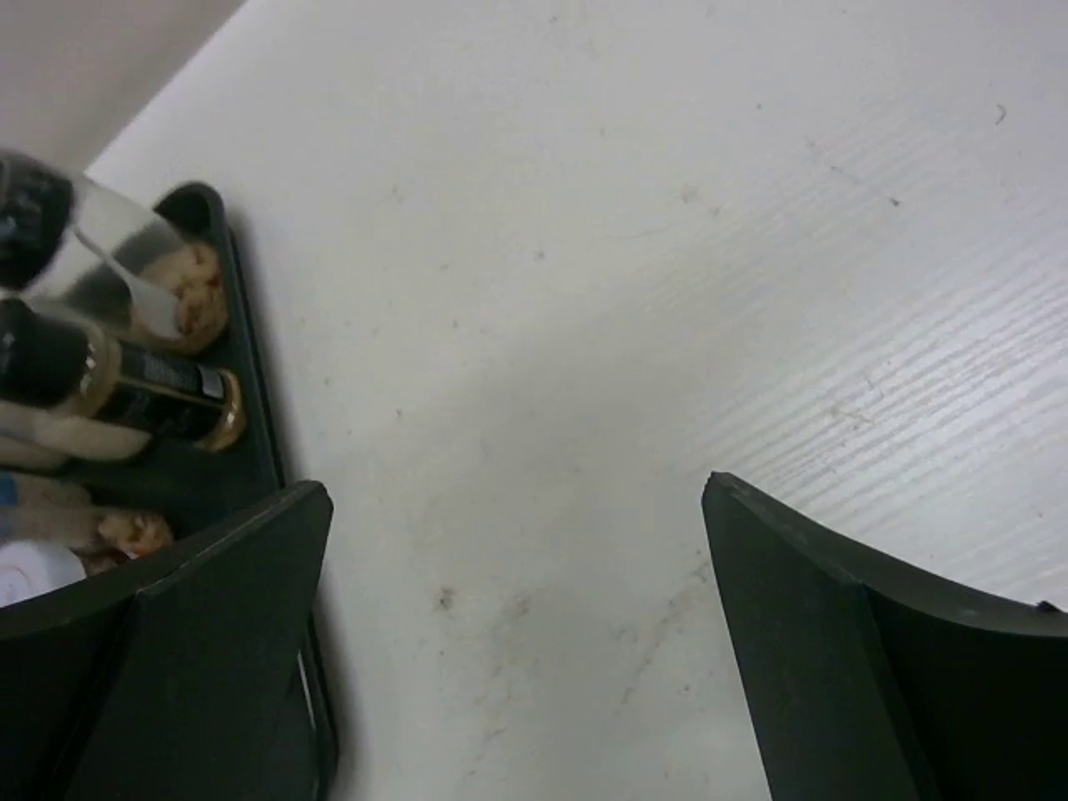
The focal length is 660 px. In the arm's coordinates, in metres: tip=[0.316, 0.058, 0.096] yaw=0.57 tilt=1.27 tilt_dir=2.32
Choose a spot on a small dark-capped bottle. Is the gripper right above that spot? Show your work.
Small dark-capped bottle: at (64, 367)
Going straight down, the gripper lands at: (645, 535)
Gap right in the image ≈ -0.194 m
Gap up in the image ≈ 0.068 m
Image right, in the arm's axes = (cos(yaw), sin(yaw)) = (cos(0.57), sin(0.57)) = (0.842, 0.540)
Image up, in the arm's axes = (-sin(yaw), cos(yaw)) = (-0.540, 0.842)
Move = gap right × image right + gap up × image up = -0.194 × (0.842, 0.540) + 0.068 × (-0.540, 0.842) = (-0.200, -0.048) m
Target = tip + move = (0.316, 0.058) + (-0.200, -0.048) = (0.116, 0.010) m
Length of the move = √((-0.200)² + (-0.048)²) = 0.206 m
Lined up (within 0.02 m)? 0.206 ≥ 0.02, so no
